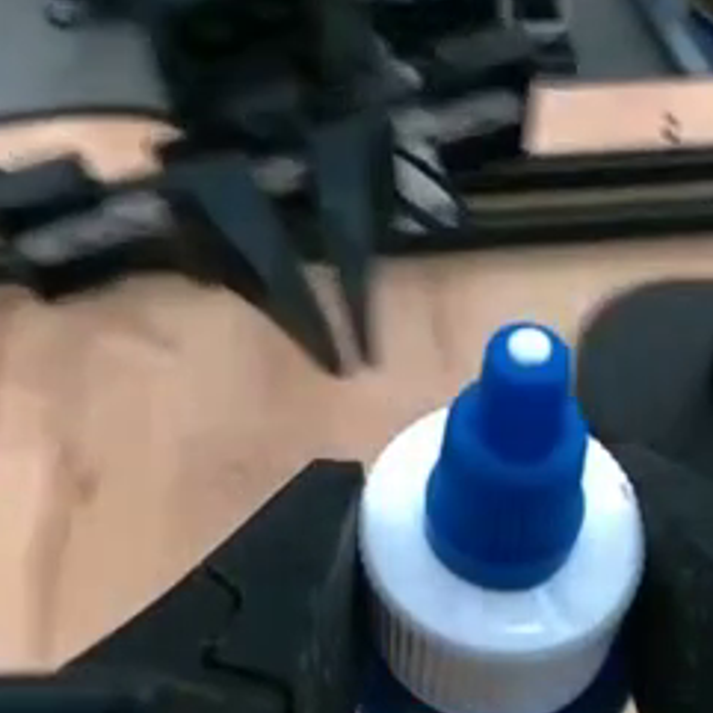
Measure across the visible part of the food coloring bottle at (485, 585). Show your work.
Physical size ≈ 2.2 cm
Endpoints: (368, 581), (631, 592)
Size in the image = √((631 − 368)² + (592 − 581)²) = 263 px
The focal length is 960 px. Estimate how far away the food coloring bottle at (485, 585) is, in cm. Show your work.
Depth = focal length × physical size / size in the image = 960 × 2.2 / 263 = 8.0 cm
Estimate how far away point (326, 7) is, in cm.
29.7
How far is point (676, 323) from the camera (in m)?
0.503
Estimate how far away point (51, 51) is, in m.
2.418
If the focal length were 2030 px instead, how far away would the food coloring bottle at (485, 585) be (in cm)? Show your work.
Depth = focal length × physical size / size in the image = 2030 × 2.2 / 263 = 17.0 cm
